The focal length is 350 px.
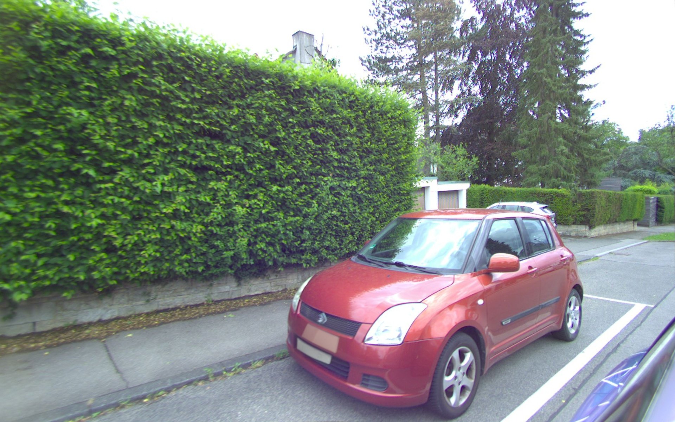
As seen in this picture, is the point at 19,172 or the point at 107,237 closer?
the point at 19,172

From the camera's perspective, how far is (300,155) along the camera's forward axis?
5317mm

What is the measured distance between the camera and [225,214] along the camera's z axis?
4.70 meters

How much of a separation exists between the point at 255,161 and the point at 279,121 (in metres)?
0.68

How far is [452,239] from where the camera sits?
4.27 metres

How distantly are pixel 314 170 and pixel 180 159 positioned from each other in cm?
204

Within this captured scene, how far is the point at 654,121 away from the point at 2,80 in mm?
28955

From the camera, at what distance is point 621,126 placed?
2591 inches

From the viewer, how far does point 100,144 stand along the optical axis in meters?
3.62

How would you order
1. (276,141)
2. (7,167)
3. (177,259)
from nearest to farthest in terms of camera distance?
(7,167), (177,259), (276,141)

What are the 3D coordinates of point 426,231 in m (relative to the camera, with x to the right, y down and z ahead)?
(1.20, 0.30, 4.51)

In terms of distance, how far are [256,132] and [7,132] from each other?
2.54 meters

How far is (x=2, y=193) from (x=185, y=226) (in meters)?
1.66

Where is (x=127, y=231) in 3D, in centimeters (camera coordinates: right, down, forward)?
(-232, 27, 394)

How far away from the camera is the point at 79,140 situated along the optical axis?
3629mm

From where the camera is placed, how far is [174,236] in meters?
4.22

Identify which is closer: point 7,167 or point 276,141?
point 7,167

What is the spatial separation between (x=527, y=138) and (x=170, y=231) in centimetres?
2006

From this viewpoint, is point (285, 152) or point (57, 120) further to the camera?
point (285, 152)

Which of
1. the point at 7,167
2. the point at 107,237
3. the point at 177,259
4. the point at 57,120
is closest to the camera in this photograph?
the point at 7,167

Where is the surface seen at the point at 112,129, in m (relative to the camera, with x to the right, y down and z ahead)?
(-2.39, -0.81, 3.79)

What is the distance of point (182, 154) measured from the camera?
430 centimetres

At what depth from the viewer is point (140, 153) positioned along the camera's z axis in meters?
3.98
